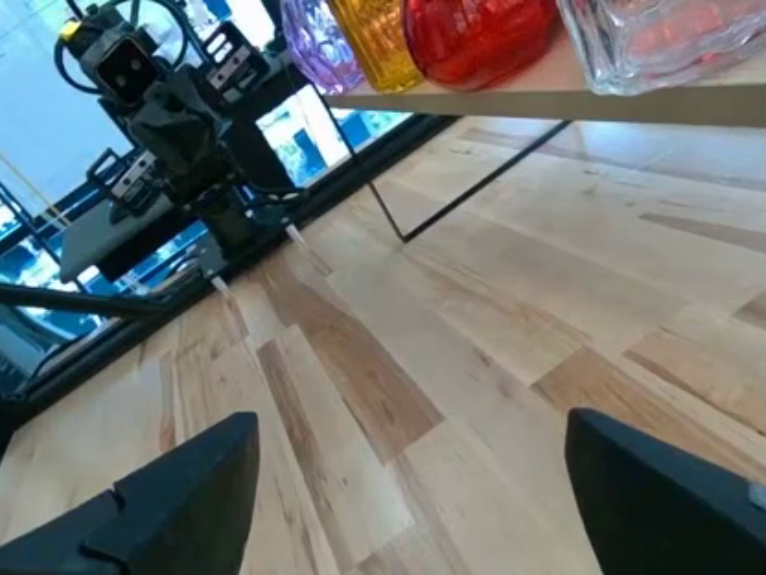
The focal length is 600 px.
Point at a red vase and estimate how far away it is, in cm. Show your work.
Location: (477, 39)
Endpoints: (407, 45), (547, 45)
Size in the image = 547 − 407 = 140 px
True size ≈ 5.9 cm
Distance from the camera = focal length × true size ÷ size in the image = 600 × 5.9 ÷ 140 = 25.3 cm
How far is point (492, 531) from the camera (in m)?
0.26
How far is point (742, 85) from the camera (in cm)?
13.9
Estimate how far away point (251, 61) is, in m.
0.53
